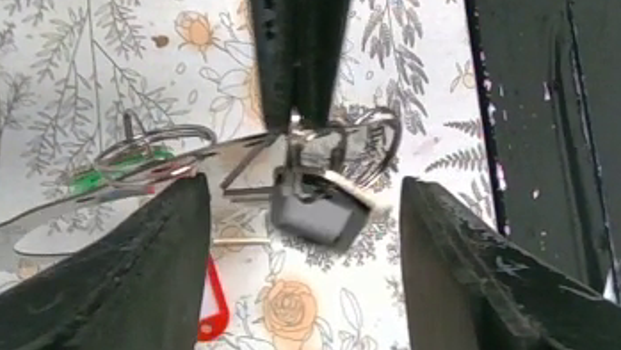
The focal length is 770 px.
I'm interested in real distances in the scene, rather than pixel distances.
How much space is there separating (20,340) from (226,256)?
0.960 ft

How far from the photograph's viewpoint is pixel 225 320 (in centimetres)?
35.8

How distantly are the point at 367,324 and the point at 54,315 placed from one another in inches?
12.05

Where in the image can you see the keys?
[319, 206]

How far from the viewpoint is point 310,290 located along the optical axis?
37.3cm

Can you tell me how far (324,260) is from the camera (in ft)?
1.236

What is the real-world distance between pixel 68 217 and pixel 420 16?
8.33 inches

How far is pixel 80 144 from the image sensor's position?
0.355 m

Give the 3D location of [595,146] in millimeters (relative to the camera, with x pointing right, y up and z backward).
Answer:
(159, 17, -427)

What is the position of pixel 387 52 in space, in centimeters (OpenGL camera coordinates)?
(4.1, 6.6, -40.7)

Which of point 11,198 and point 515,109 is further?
point 515,109

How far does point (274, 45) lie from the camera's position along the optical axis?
120 millimetres

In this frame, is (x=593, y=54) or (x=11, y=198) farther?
(x=593, y=54)

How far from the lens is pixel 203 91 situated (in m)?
0.375

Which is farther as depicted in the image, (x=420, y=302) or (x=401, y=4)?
(x=401, y=4)

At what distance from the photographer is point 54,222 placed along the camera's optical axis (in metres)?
0.346

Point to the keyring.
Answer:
(362, 134)

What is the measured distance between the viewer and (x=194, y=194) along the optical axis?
0.132 meters
